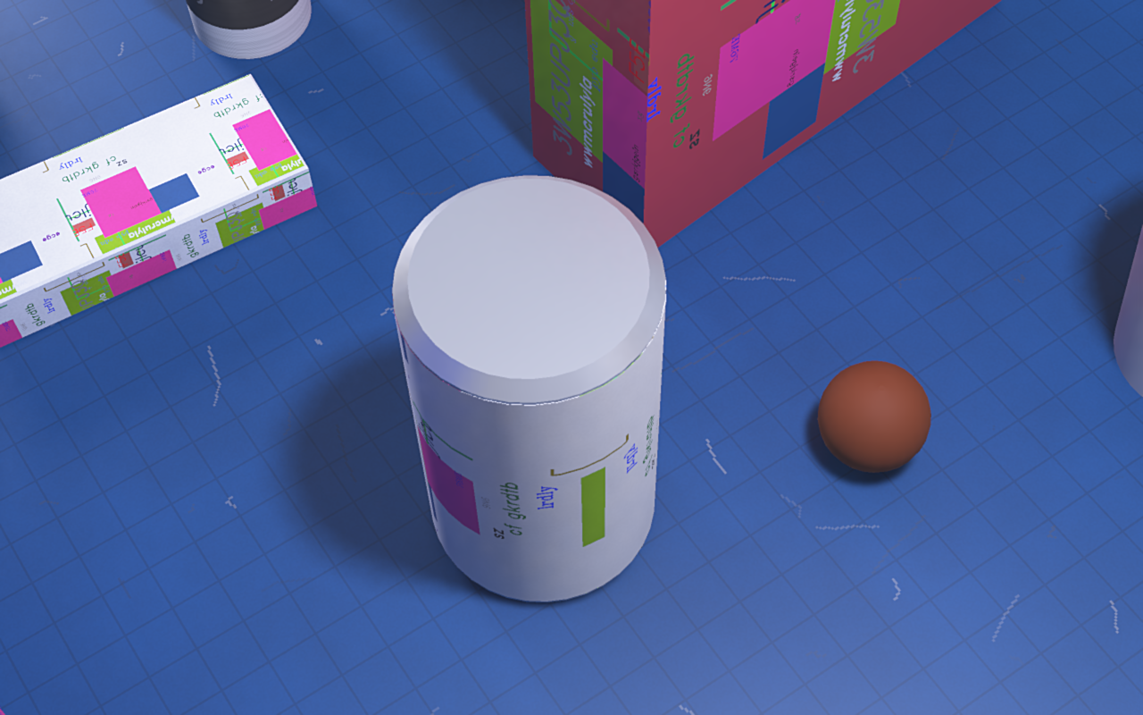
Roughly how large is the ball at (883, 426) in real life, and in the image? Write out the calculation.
Actual size ≈ 3.2 cm
Edges: (834, 377), (913, 456)
Size in pixels = √((913 − 834)² + (456 − 377)²) = 112 px
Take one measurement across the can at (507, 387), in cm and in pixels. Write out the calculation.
Actual size ≈ 6.4 cm
Edges: (407, 382), (660, 395)
Size in pixels = √((660 − 407)² + (395 − 382)²) = 253 px
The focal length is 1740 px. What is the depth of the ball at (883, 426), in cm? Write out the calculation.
Depth = focal length × actual size / size in pixels = 1740 × 3.2 / 112 = 49.7 cm
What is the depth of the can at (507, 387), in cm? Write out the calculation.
Depth = focal length × actual size / size in pixels = 1740 × 6.4 / 253 = 44.0 cm
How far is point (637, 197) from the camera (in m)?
0.543
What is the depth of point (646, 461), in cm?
46.4
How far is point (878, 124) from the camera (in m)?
0.595
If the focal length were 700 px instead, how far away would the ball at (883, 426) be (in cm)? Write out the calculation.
Depth = focal length × actual size / size in pixels = 700 × 3.2 / 112 = 20.0 cm
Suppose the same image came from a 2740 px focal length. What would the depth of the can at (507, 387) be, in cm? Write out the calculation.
Depth = focal length × actual size / size in pixels = 2740 × 6.4 / 253 = 69.3 cm
